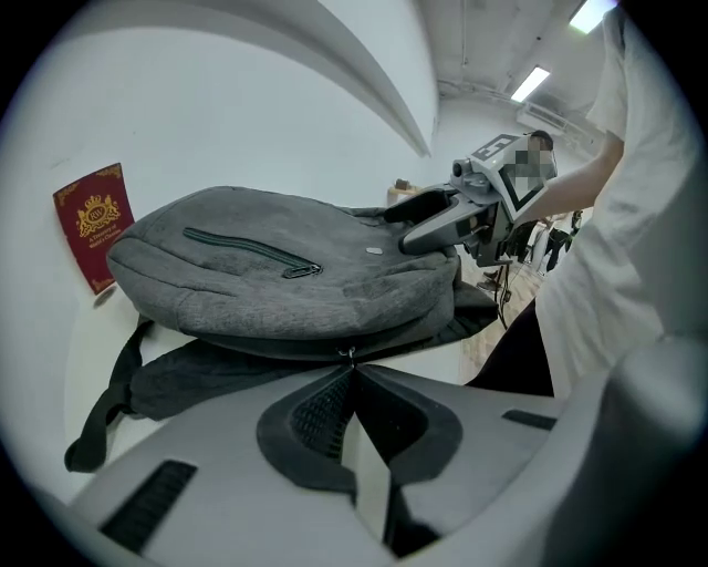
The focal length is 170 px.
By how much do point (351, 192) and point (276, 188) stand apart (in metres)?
0.59

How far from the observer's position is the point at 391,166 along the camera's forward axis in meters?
1.43

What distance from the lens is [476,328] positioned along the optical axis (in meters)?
0.15

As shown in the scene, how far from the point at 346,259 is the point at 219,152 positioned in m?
0.49

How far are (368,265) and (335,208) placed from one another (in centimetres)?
16.3

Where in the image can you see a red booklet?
(95, 220)

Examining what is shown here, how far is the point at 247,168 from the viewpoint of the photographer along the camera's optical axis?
40.8 cm

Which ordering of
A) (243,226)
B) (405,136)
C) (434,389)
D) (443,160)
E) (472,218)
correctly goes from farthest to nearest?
(443,160), (405,136), (243,226), (472,218), (434,389)

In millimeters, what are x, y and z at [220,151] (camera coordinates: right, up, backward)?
(-359, 359, -312)

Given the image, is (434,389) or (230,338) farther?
(230,338)

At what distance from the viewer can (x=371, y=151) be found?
1.01 m

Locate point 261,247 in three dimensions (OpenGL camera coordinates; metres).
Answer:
(-0.094, 0.037, -0.159)

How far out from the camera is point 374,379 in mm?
84

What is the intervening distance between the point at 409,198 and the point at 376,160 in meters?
1.23

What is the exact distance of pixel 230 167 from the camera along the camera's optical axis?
1.186 feet

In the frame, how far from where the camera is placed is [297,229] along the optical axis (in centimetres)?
19.9

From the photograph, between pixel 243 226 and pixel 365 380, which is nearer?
pixel 365 380

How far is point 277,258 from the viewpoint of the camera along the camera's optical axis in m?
0.16
